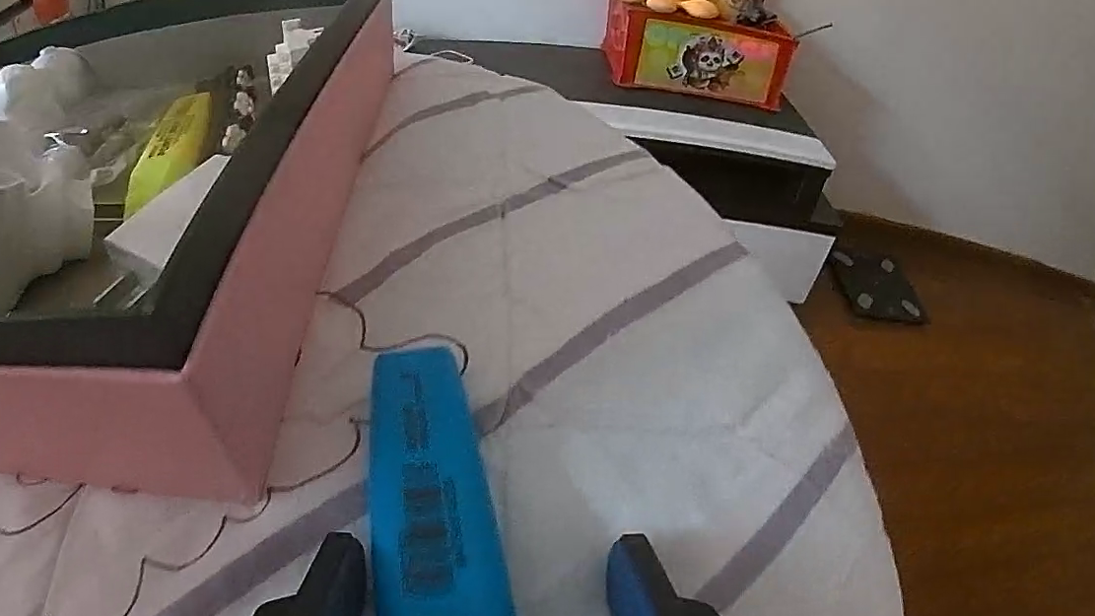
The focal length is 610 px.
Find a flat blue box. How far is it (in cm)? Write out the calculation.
Location: (439, 561)
Endpoints: (371, 589), (509, 570)
Apparent size = √((509 − 371)² + (589 − 570)²) = 139 px
True size ≈ 2.5 cm
Depth = focal length × true size / apparent size = 610 × 2.5 / 139 = 11.0 cm
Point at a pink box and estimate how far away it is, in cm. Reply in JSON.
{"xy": [49, 403], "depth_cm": 10.2}
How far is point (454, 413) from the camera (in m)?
0.132
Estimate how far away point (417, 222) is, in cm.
18.7
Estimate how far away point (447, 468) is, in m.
0.121
